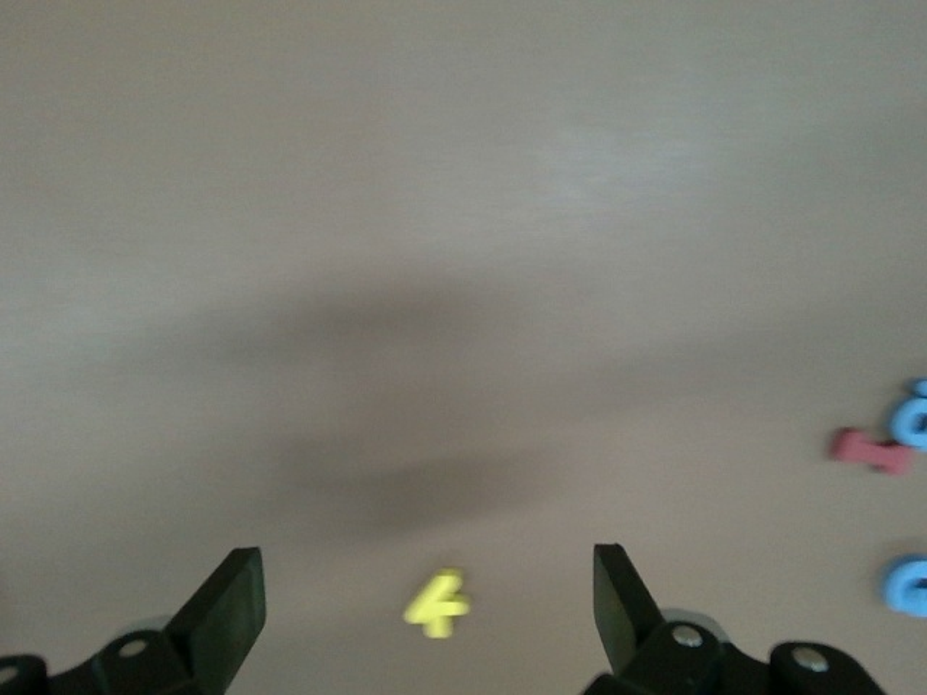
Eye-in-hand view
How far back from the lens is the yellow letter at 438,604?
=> 29.0 centimetres
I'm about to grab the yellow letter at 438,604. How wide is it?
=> 2.4 centimetres
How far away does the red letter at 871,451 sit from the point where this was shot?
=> 27.1 centimetres
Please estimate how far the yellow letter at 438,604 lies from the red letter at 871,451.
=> 22.9 centimetres
